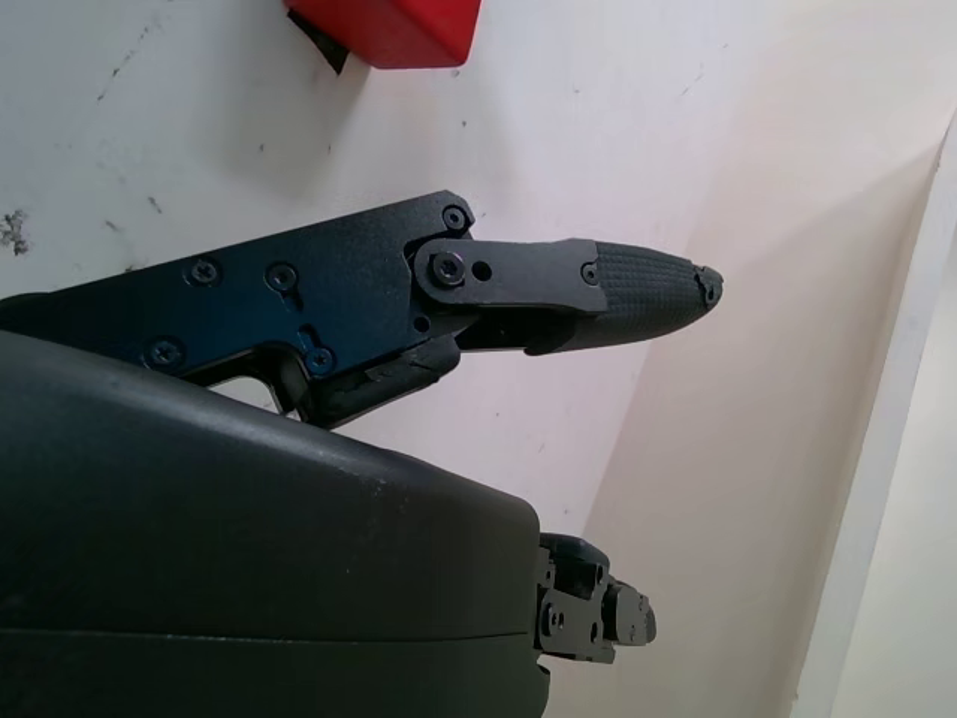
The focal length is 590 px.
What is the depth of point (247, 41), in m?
0.189
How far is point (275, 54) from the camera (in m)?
0.199
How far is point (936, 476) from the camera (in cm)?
59.0
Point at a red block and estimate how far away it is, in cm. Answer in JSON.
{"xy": [392, 29], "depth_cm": 19.9}
